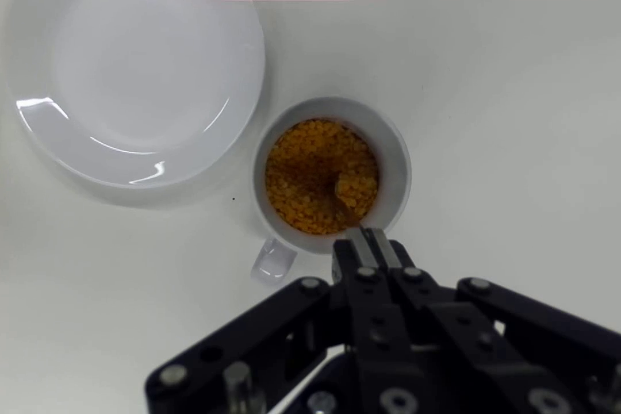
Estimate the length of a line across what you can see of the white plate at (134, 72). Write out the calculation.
Physical span ≈ 18.3 cm
Edge pixels: (11, 94), (259, 94)
Apparent span = 259 - 11 = 248 px
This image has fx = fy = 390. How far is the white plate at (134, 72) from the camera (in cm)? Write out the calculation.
Distance from the camera = focal length · physical span / apparent span = 390 · 18.3 / 248 = 28.8 cm
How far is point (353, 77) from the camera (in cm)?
30.4
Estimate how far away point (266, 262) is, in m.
0.312
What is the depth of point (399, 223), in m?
0.312
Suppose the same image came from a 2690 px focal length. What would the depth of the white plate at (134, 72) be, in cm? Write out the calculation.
Distance from the camera = focal length · physical span / apparent span = 2690 · 18.3 / 248 = 198.5 cm
